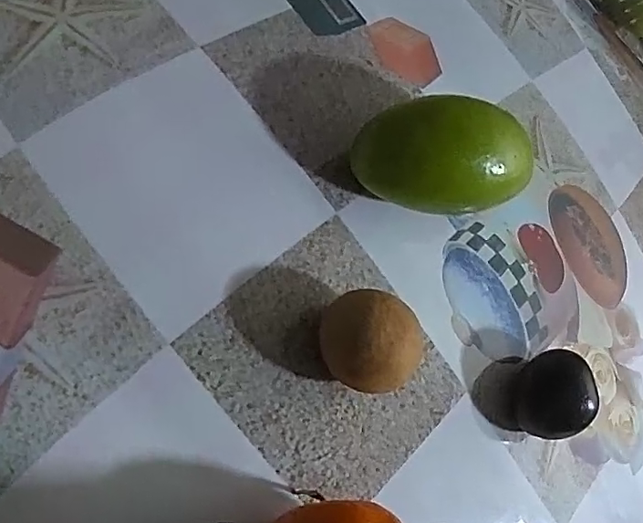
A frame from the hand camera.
Camera-to-point (326, 270) range in inches?
=> 6.2 in
Camera-to-point (589, 320) range in inches?
=> 7.9 in
Camera-to-point (274, 100) range in inches?
=> 6.6 in
